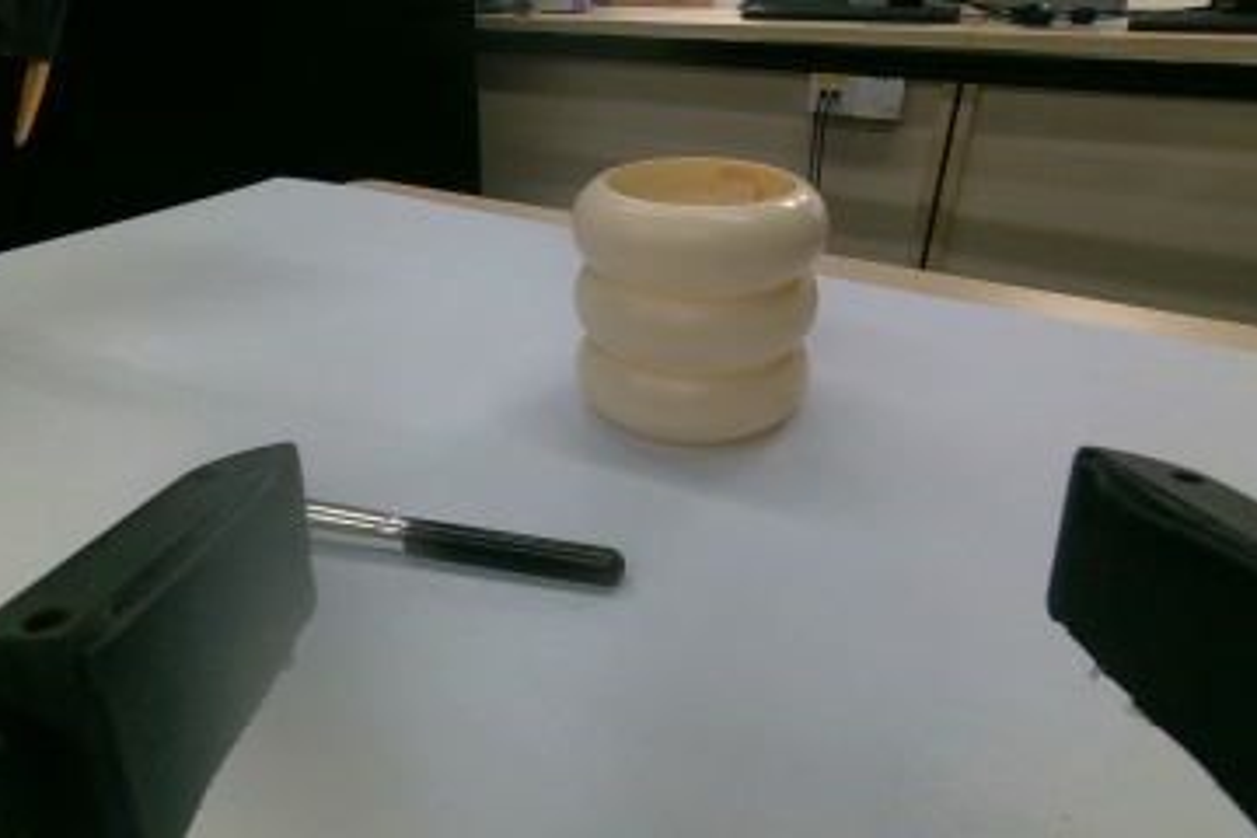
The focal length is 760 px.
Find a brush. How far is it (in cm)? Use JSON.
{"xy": [473, 542], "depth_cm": 25.1}
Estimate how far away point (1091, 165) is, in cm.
130.6
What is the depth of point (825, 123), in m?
1.47
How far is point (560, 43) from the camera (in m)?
1.33
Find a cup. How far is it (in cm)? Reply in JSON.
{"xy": [703, 298], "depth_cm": 28.0}
